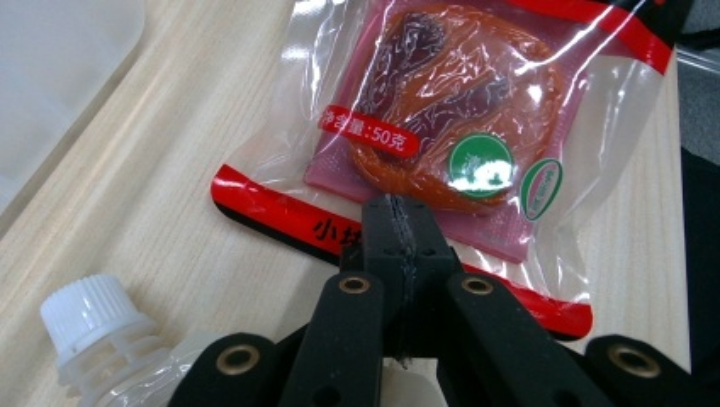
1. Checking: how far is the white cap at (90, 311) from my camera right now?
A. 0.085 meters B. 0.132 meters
A.
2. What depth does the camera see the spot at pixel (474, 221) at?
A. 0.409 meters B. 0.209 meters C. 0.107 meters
C.
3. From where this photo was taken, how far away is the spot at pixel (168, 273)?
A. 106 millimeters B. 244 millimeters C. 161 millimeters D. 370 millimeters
A.
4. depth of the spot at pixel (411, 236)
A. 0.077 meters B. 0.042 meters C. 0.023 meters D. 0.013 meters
A.
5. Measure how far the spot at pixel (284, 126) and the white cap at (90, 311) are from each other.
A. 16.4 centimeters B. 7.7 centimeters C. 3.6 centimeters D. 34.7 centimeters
B.
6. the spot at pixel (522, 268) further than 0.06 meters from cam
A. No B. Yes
B.
